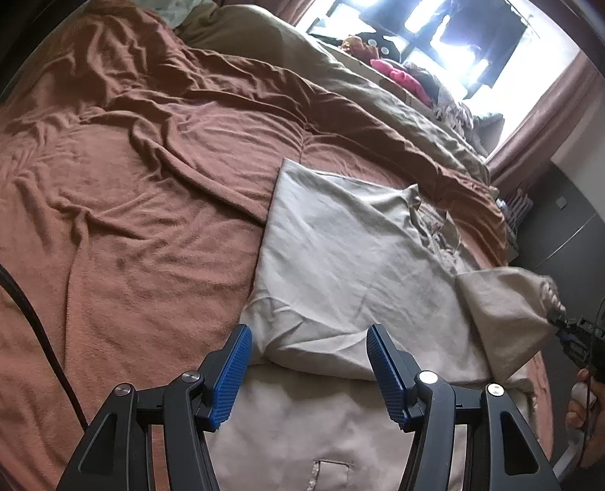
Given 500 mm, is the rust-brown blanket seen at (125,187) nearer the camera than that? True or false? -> True
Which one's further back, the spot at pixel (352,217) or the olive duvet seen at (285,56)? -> The olive duvet seen at (285,56)
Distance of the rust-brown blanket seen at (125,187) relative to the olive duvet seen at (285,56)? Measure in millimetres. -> Roughly 695 mm
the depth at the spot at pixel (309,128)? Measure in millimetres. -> Roughly 499 mm
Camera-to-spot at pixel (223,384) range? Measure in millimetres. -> Roughly 73 mm
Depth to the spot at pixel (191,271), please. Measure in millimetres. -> Roughly 190 mm
